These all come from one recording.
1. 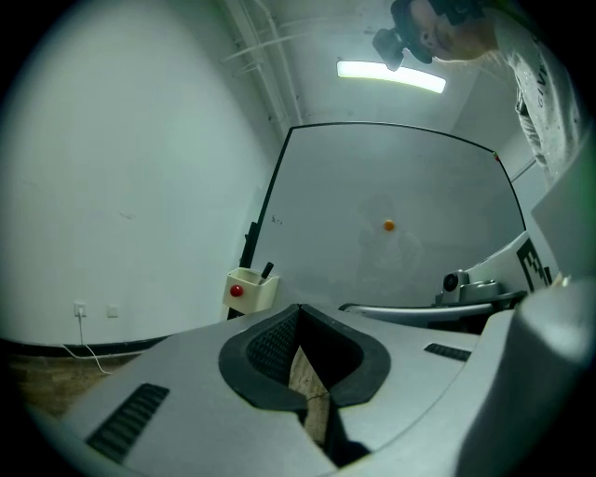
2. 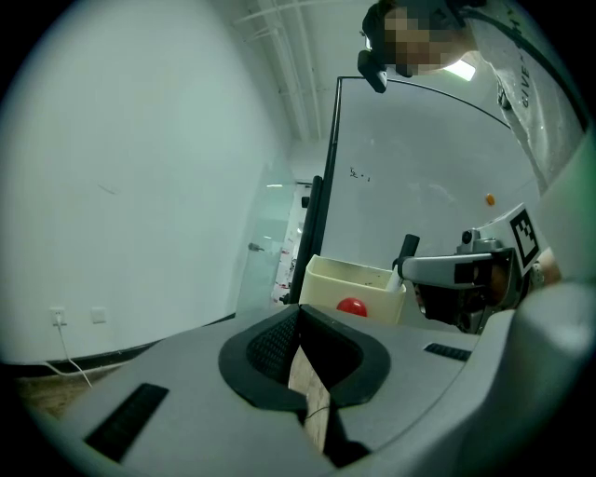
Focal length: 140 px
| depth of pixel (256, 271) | 198 cm |
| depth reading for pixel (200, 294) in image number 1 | 145 cm |
